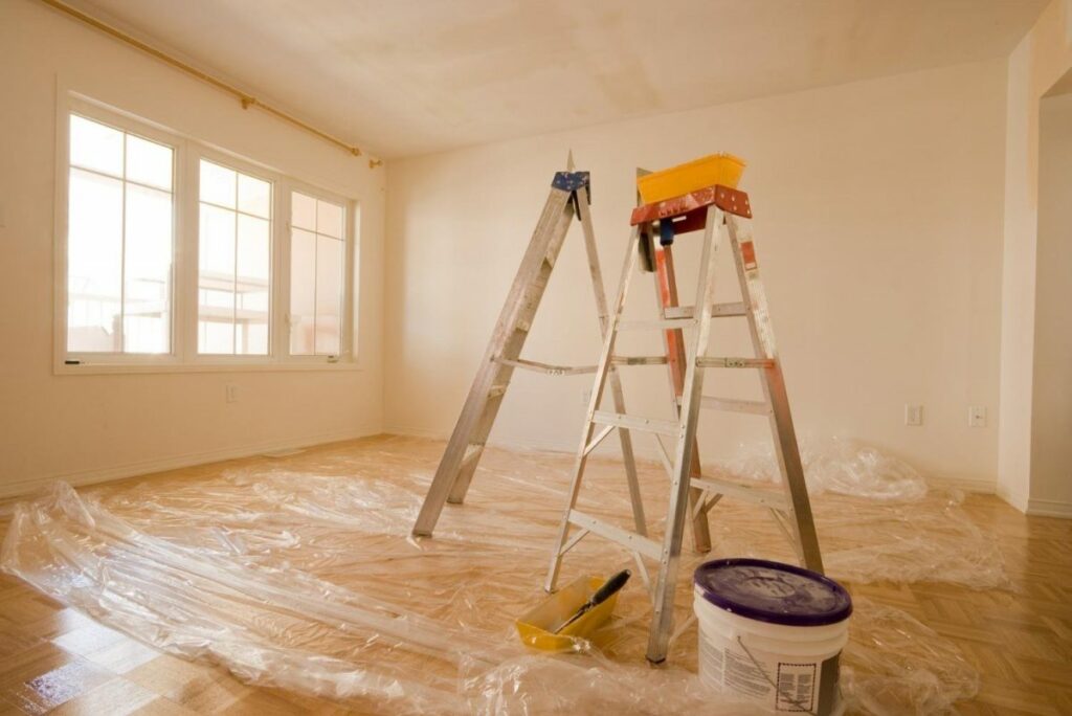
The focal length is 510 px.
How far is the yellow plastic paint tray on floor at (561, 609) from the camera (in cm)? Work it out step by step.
Opposite edges: (528, 648), (618, 593)
Physical size ≈ 26.3 cm
Apparent size = √((618 − 528)² + (648 − 593)²) = 105 px
Distance from the camera = focal length × physical size / apparent size = 510 × 26.3 / 105 = 127.7 cm
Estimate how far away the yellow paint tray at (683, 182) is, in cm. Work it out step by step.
Opposite edges: (636, 187), (744, 168)
Physical size ≈ 30.7 cm
Apparent size = √((744 − 636)² + (187 − 168)²) = 110 px
Distance from the camera = focal length × physical size / apparent size = 510 × 30.7 / 110 = 142.3 cm
